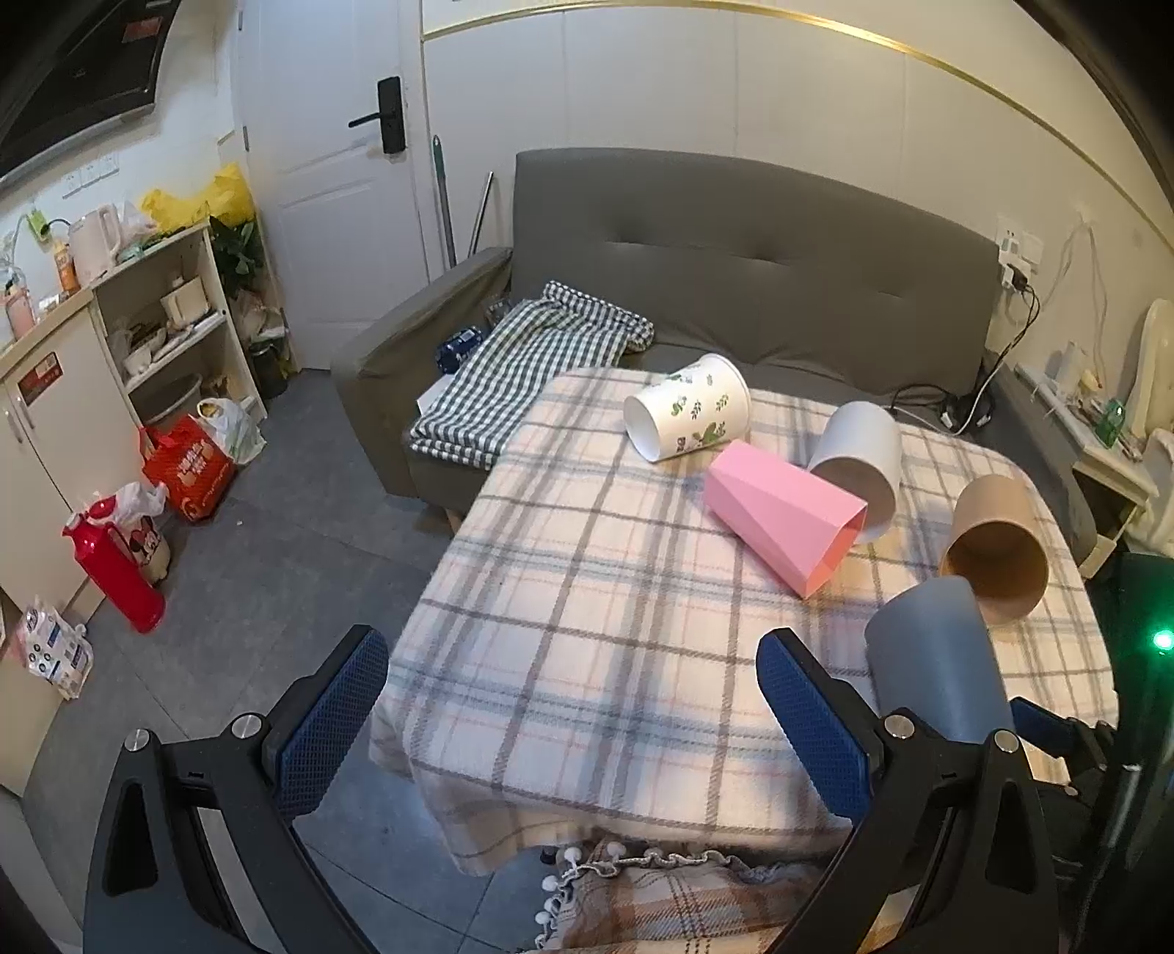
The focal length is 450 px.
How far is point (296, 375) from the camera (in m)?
1.665
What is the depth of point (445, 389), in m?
0.764
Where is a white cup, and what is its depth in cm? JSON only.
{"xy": [698, 405], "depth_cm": 31.1}
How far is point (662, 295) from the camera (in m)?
0.907
